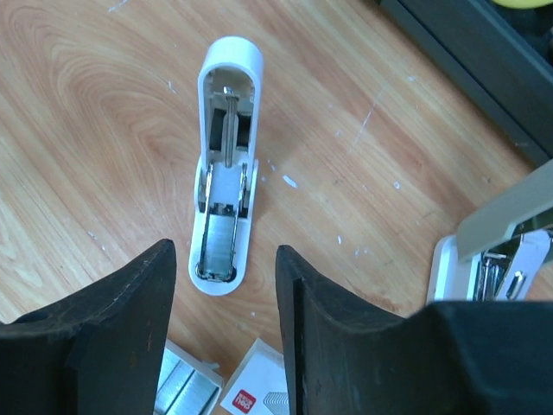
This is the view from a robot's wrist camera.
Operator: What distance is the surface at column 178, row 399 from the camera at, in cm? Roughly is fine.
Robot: Close to 17 cm.
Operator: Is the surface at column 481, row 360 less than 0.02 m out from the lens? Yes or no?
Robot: no
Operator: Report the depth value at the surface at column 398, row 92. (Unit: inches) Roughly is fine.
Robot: It's about 8 in away.
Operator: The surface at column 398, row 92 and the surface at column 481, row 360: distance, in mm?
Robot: About 186 mm.
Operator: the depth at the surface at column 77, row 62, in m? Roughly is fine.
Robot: That's 0.19 m.
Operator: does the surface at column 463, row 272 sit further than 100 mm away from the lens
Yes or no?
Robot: yes
